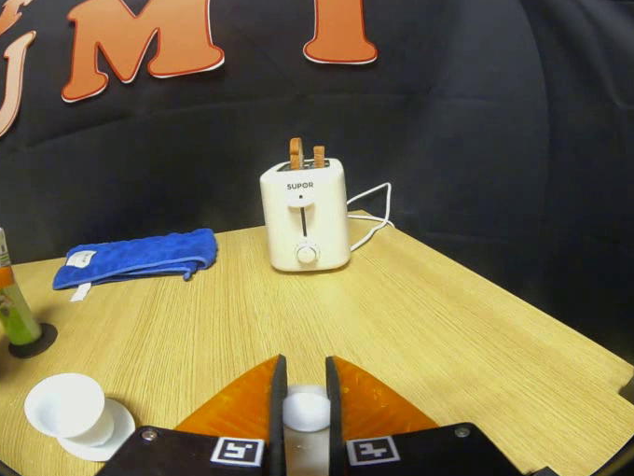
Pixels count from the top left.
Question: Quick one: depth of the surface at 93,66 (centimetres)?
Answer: 41 centimetres

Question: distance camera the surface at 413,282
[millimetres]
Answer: 398 millimetres

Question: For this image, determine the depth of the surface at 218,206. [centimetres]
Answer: 66 centimetres

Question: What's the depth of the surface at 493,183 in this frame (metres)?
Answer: 0.59 metres

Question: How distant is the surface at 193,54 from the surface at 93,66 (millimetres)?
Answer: 242 millimetres

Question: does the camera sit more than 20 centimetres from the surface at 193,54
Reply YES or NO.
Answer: YES

